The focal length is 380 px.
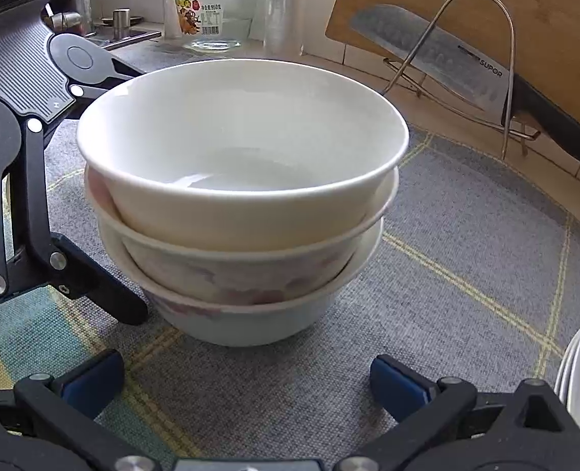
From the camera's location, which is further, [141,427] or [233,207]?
[141,427]

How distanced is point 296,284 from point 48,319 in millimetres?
124

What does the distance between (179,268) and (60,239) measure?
0.07 m

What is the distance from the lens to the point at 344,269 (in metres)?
0.12

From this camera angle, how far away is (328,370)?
15.2cm

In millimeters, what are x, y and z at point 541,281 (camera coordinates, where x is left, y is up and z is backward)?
(-165, -26, -207)

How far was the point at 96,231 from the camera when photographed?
0.20 metres

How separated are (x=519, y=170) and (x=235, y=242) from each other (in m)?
0.33

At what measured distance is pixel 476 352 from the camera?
0.17m

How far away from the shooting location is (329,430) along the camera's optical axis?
5.20 inches

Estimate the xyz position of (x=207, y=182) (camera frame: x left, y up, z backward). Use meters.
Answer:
(0.036, 0.023, -0.163)

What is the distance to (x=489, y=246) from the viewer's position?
225mm

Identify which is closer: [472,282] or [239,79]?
[239,79]

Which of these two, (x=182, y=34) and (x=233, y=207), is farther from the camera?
(x=182, y=34)

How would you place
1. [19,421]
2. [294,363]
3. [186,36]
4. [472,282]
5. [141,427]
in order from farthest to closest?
[186,36]
[472,282]
[294,363]
[141,427]
[19,421]

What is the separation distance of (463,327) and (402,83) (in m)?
0.35

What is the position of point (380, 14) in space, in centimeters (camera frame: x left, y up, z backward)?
(-9.5, 22.0, -32.4)

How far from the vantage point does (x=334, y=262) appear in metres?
0.11

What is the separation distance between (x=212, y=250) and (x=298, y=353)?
0.280 ft

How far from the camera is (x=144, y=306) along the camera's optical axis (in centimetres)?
15.6

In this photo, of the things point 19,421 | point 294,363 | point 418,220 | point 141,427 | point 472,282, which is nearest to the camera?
point 19,421

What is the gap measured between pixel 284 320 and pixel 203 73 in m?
0.11

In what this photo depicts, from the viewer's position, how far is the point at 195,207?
8.1cm
